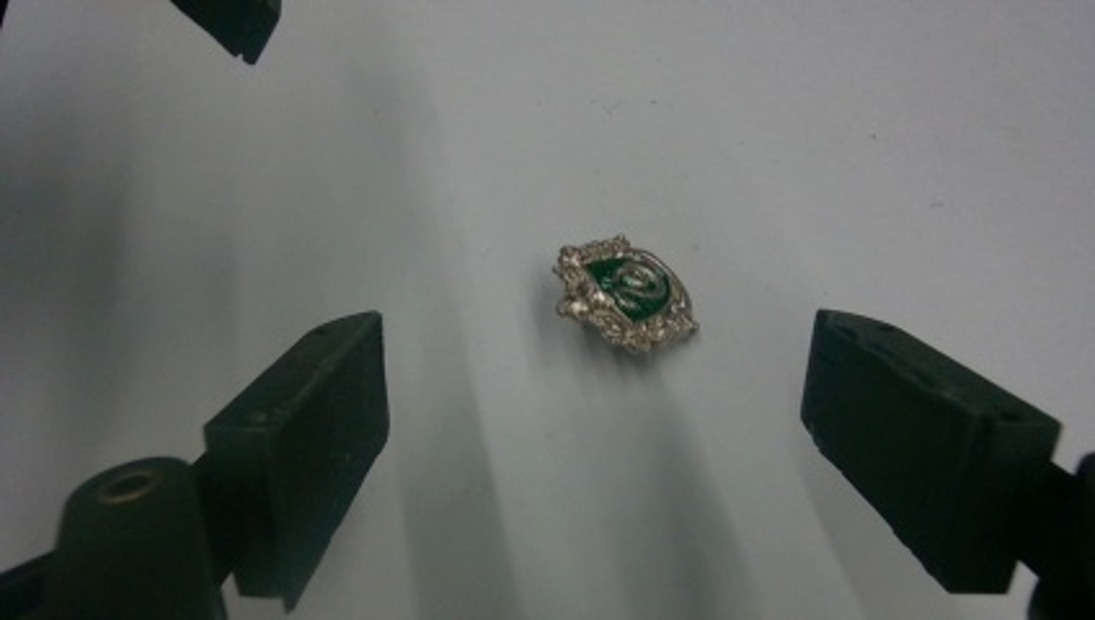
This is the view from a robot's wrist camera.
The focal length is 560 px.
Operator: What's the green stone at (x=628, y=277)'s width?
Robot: about 1.7 centimeters
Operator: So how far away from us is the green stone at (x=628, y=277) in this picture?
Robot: about 13.3 centimeters
